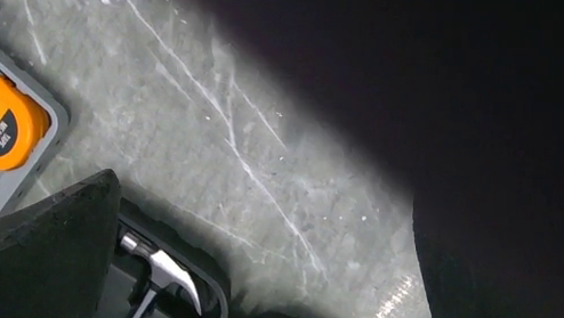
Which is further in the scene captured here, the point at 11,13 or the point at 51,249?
the point at 11,13

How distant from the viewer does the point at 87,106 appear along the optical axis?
13.81 inches

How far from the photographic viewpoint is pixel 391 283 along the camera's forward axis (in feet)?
1.12

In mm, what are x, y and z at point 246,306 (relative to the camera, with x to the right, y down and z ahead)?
(-26, 104, 360)

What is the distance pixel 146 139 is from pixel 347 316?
187 millimetres

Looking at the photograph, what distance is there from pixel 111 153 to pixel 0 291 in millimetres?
277

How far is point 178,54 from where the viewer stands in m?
0.33

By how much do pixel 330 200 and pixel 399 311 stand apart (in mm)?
90

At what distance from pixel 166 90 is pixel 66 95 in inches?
2.96

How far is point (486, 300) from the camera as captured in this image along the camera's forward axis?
3.74 inches

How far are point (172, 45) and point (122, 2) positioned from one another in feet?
0.14

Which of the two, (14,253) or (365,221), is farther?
(365,221)

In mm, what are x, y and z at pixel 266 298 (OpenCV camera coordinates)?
(-11, 98, 357)

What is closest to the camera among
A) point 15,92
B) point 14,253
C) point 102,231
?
point 14,253

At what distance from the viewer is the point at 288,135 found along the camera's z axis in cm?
33.3

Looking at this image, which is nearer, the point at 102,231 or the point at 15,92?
the point at 102,231

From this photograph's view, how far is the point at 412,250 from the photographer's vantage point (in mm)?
335

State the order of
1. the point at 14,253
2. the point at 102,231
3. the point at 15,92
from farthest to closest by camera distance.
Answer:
the point at 15,92
the point at 102,231
the point at 14,253

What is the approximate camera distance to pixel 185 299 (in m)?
0.34

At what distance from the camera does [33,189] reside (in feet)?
1.21

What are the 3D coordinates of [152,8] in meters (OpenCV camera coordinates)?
(-0.089, -0.103, 0.331)

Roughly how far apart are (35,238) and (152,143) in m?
0.25

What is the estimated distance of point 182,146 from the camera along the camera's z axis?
1.134ft
